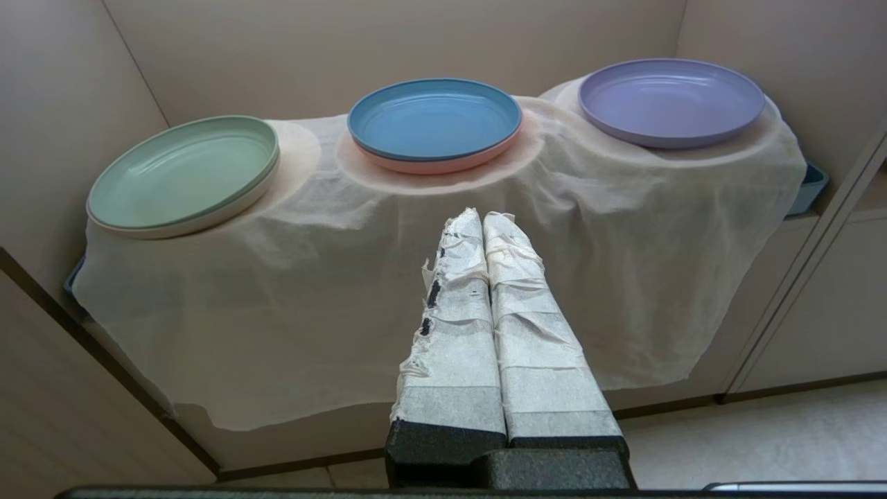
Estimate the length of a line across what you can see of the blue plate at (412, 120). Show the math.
Physical size ~ 19.4 cm
Edges: (348, 124), (521, 115)
Size in pixels = sqrt((521 - 348)**2 + (124 - 115)**2) = 173 px
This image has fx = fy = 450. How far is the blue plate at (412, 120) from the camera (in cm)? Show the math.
Distance = focal length * physical size / size in pixels = 450 * 19.4 / 173 = 50.5 cm
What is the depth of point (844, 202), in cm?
47.2
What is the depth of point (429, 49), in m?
0.661
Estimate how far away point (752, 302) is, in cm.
56.6
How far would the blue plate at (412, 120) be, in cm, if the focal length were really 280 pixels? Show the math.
Distance = focal length * physical size / size in pixels = 280 * 19.4 / 173 = 31.4 cm
